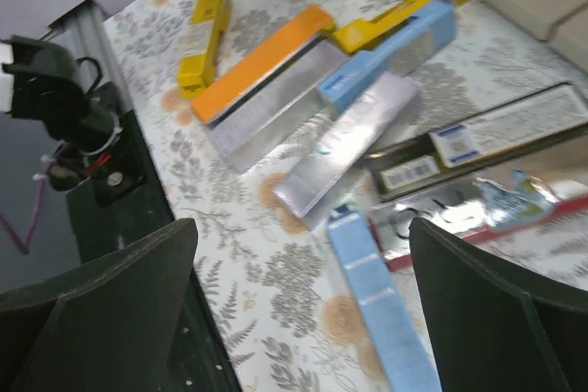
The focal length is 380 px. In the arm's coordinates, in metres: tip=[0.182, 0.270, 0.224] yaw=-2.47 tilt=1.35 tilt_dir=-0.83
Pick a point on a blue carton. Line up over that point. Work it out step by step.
Blue carton: at (411, 375)
Where the gripper would land: (368, 299)
Error right in the picture ≈ 0.027 m
Error up in the picture ≈ -0.053 m
Picture right, in the arm's axes = (cos(yaw), sin(yaw)) = (cos(-2.47), sin(-2.47)) = (-0.783, -0.622)
Picture up, in the arm's axes = (-sin(yaw), cos(yaw)) = (0.622, -0.783)
Move = error right * picture right + error up * picture up = 0.027 * (-0.783, -0.622) + (-0.053) * (0.622, -0.783) = (-0.054, 0.025) m
Target = tip + move = (0.182, 0.270) + (-0.054, 0.025) = (0.128, 0.295) m
Length of the move = sqrt((-0.054)^2 + 0.025^2) = 0.060 m
Lined up already (within 0.02 m)? 0.060 >= 0.02, so no
